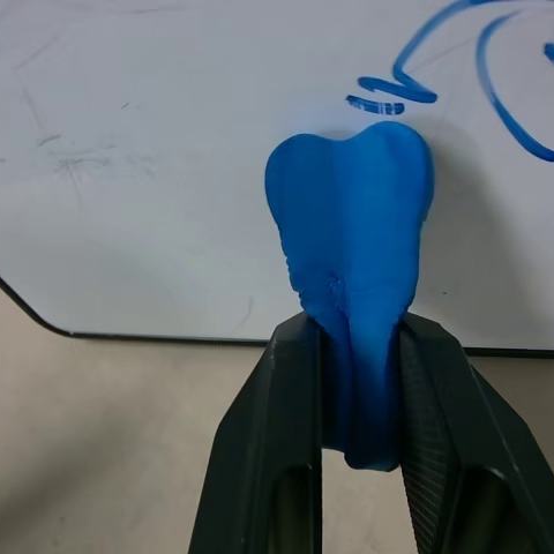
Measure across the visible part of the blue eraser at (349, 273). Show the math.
Actual span ≈ 6.1 cm
Edge pixels: (349, 139), (349, 465)
Span in the image = 465 - 139 = 326 px
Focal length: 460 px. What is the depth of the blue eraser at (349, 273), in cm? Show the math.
Distance = focal length · actual span / span in the image = 460 · 6.1 / 326 = 8.6 cm
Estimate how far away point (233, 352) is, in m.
0.177
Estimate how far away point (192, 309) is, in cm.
15.8
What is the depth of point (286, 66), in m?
0.093
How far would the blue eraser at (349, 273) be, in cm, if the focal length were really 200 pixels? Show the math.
Distance = focal length · actual span / span in the image = 200 · 6.1 / 326 = 3.7 cm
